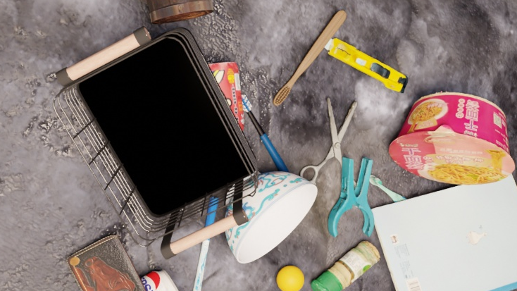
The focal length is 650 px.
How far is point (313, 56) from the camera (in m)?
0.905
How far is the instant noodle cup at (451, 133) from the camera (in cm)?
95.2
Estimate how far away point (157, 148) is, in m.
0.700
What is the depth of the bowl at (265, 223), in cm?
87.5
